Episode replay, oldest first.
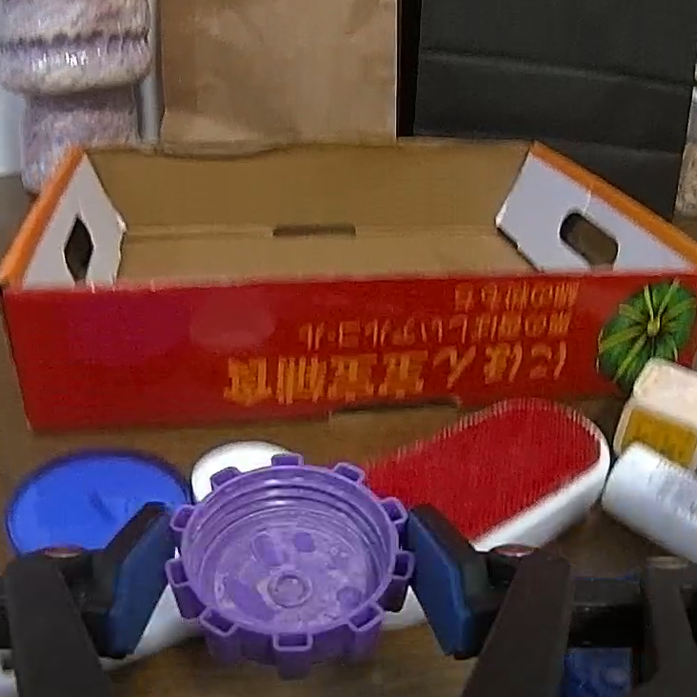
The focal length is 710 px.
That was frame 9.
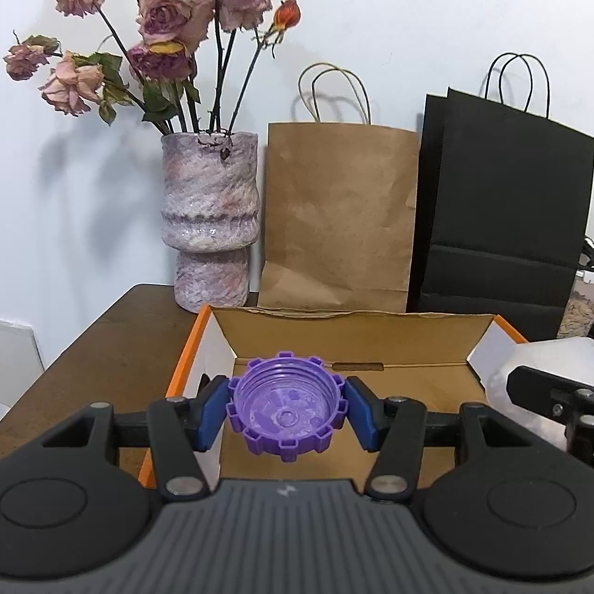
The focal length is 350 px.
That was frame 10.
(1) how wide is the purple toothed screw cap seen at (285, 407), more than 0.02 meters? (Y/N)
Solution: Y.
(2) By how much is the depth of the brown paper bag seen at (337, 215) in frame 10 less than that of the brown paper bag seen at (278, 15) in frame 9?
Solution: 0.104 meters.
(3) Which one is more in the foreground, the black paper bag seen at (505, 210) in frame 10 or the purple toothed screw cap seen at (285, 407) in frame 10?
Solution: The purple toothed screw cap.
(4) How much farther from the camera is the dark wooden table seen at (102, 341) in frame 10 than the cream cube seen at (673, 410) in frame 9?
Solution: 0.128 meters.
